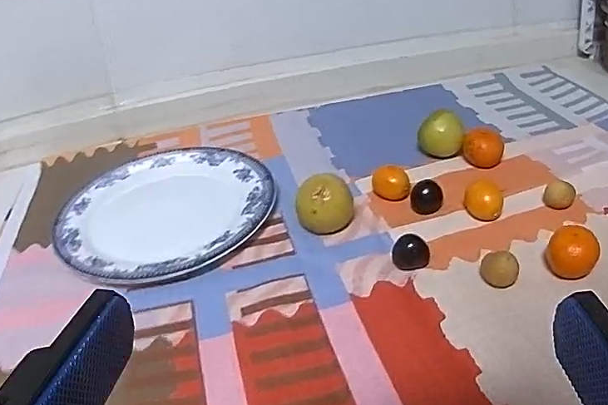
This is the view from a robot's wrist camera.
check: width of the large yellow fruit < 10cm?
A. No
B. Yes
Answer: B
Could you estimate how far the large yellow fruit is from the camera?
A. 40.0cm
B. 77.0cm
Answer: A
Roughly how far is the patterned mat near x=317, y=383 from the large yellow fruit near x=325, y=202 in the actual scene?
A. 15.2cm
B. 29.5cm
C. 111.5cm
D. 57.4cm
Answer: A
Estimate how far from the lens the patterned mat is.
A. 65.1cm
B. 28.5cm
C. 43.0cm
D. 18.8cm
Answer: B
